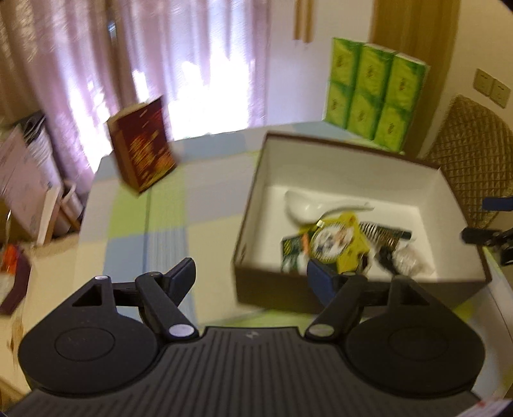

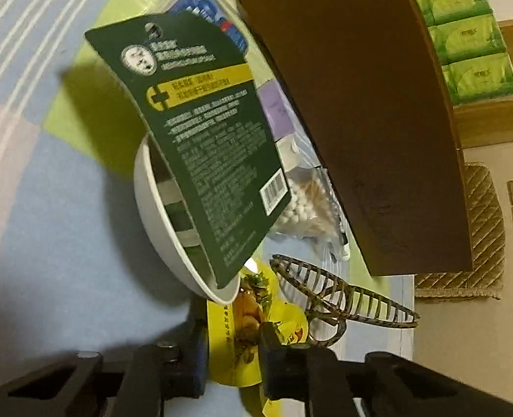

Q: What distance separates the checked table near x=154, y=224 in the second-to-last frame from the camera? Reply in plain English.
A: Roughly 0.391 meters from the viewpoint.
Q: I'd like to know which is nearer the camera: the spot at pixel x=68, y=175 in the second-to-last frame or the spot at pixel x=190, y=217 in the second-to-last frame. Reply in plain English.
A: The spot at pixel x=190, y=217 in the second-to-last frame is in front.
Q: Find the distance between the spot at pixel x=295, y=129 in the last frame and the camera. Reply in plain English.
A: Roughly 0.288 meters.
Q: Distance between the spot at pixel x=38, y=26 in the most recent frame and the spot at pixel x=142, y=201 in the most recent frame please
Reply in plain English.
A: Estimated: 0.087 meters.
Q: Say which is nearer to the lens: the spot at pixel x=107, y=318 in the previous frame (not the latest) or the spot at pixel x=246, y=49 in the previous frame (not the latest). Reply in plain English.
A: Pretty sure it's the spot at pixel x=107, y=318 in the previous frame (not the latest).
